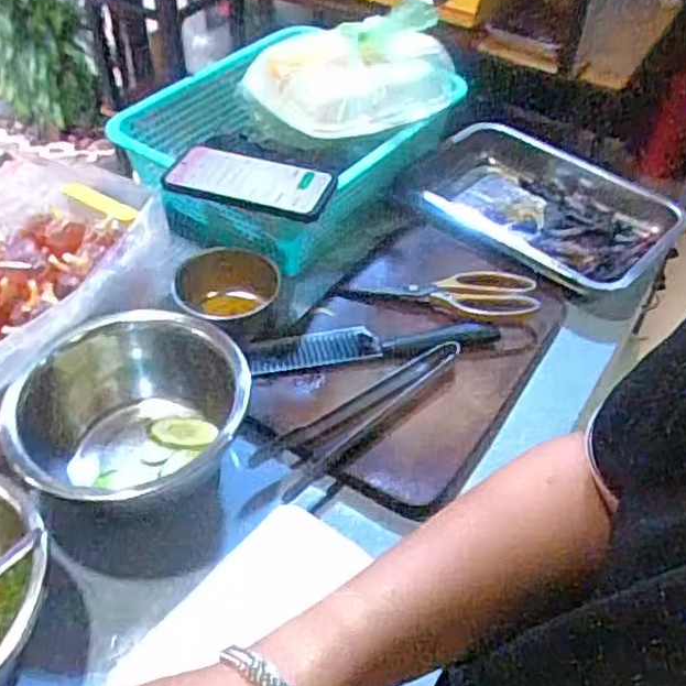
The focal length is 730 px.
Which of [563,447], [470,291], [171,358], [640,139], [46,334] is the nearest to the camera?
[563,447]

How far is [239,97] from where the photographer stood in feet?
2.797

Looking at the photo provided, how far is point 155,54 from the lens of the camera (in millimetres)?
2096

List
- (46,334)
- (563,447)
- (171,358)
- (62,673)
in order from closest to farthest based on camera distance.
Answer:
(563,447) < (62,673) < (46,334) < (171,358)

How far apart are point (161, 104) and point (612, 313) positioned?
59.7 cm

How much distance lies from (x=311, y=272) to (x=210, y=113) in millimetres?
252

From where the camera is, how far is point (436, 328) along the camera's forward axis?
73.6 cm

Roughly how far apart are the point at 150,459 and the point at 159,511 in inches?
2.56

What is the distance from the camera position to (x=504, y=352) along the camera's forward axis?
2.428ft

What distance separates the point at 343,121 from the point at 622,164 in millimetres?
1611

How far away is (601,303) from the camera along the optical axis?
79.8cm

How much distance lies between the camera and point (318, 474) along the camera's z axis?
635 millimetres

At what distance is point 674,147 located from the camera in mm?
2198

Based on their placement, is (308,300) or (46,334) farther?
(308,300)

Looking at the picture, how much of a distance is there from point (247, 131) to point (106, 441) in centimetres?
44.0

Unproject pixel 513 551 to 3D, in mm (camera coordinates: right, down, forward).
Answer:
(87, 105, 374)

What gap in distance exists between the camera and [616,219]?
91.8 cm

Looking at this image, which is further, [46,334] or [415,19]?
[415,19]

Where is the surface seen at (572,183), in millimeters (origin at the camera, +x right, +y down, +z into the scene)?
(308, -215, 973)

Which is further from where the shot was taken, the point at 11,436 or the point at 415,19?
the point at 415,19

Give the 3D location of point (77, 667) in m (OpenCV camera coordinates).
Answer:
(-0.194, 0.238, 0.545)

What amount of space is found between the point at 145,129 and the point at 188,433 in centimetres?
46.0

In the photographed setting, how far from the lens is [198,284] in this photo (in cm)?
78.3
